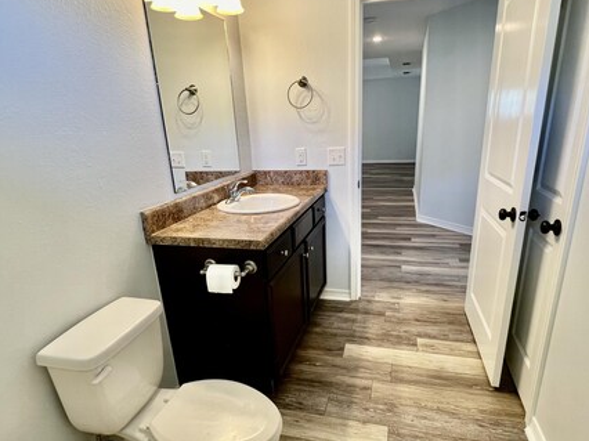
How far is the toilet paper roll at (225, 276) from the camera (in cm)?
143.5
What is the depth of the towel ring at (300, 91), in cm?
229.7
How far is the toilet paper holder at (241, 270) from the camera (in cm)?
149.4
